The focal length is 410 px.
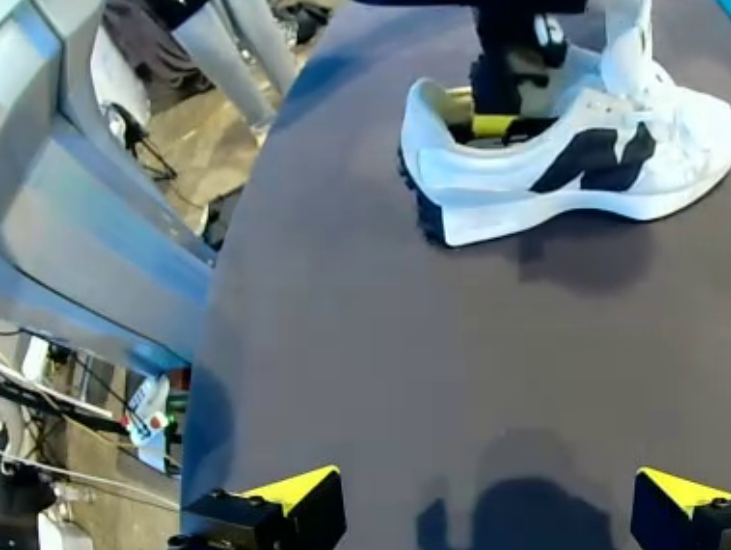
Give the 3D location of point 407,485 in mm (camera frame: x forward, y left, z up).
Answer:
(248, -22, -141)

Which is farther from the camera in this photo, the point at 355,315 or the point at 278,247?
the point at 278,247

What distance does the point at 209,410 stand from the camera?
341mm

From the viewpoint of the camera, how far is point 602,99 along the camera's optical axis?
0.21 m

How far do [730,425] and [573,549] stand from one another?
0.456ft

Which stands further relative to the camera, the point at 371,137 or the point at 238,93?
the point at 238,93

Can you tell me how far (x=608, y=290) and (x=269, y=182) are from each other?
35.7 cm

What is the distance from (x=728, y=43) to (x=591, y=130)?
15.96 inches

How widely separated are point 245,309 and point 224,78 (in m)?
1.51

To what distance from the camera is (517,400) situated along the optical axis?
0.801 feet

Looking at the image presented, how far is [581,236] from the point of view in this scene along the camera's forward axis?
27.7 centimetres

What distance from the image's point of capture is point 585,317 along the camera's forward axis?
25.0 cm

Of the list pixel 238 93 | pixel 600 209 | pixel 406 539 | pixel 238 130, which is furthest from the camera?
pixel 238 130

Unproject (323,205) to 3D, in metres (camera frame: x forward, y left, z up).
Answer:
(0.389, 0.043, 0.067)

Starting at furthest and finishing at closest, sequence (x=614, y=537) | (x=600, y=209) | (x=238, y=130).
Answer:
(x=238, y=130) > (x=600, y=209) > (x=614, y=537)

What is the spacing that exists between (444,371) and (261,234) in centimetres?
23.6

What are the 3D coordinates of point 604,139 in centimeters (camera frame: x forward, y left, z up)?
(21.8, -14.6, 9.3)

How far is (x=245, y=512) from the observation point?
0.250 feet

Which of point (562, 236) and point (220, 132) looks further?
point (220, 132)

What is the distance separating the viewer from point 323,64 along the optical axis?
0.53 meters

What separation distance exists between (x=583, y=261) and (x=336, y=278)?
0.653ft

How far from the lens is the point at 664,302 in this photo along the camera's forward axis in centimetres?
23.0

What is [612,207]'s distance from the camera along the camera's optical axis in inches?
10.37
